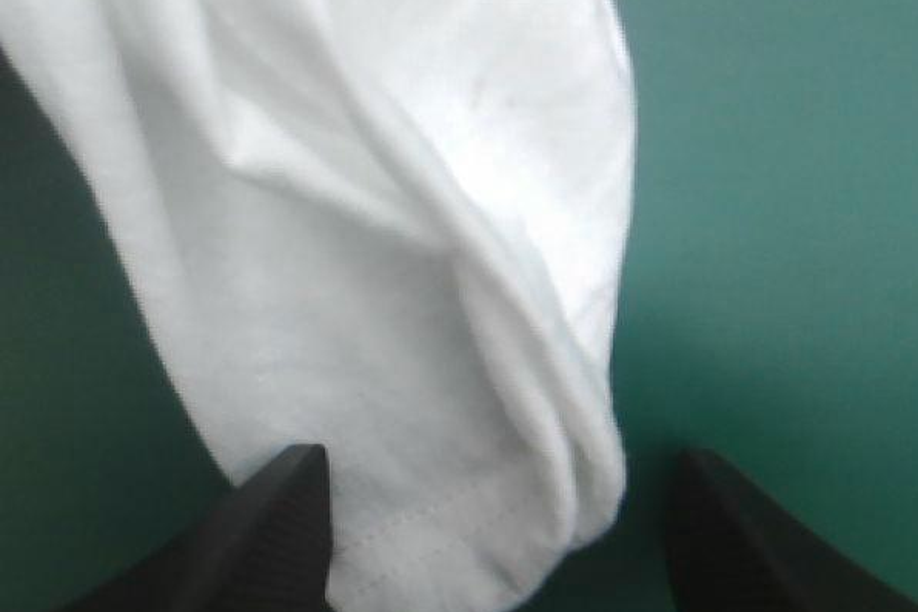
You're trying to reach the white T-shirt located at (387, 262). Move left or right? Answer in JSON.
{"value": "left"}
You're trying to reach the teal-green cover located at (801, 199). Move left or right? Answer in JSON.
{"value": "right"}
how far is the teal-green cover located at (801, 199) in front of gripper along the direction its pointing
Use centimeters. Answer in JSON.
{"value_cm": 1.0}
